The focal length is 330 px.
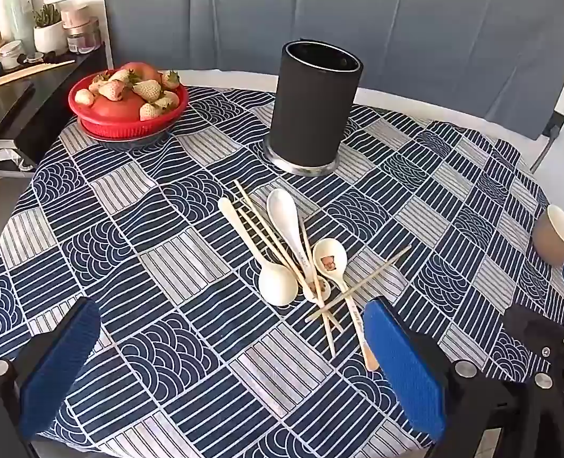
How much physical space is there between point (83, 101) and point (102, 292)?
0.259 metres

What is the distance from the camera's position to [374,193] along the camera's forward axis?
0.457 m

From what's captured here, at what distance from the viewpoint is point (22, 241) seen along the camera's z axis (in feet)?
0.991

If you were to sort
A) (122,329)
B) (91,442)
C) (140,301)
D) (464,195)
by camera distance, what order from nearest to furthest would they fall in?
(91,442), (122,329), (140,301), (464,195)

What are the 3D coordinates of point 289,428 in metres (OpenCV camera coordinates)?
(0.014, 0.178, 0.255)

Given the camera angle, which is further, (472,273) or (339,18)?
(339,18)

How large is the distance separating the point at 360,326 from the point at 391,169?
0.283 m

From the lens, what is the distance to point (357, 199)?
1.471 feet

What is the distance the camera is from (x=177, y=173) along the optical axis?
1.371 feet

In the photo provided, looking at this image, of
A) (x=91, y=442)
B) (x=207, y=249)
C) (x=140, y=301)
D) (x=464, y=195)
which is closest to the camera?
(x=91, y=442)

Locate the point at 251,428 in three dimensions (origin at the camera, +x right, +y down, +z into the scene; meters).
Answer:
(-0.020, 0.176, 0.249)

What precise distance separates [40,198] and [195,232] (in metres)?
0.227

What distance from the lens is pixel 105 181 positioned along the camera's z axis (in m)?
0.382

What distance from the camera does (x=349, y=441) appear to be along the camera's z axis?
0.831 feet

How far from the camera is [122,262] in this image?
1.033ft

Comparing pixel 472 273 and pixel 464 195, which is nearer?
pixel 472 273

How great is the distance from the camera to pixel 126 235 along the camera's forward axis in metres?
0.340

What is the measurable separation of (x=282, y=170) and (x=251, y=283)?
0.186 m

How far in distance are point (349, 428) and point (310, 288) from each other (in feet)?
0.501

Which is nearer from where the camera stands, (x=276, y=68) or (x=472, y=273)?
(x=472, y=273)

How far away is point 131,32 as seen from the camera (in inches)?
20.67

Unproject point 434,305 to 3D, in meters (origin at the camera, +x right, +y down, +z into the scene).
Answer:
(0.188, 0.094, 0.361)

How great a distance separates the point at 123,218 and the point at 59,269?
0.099m
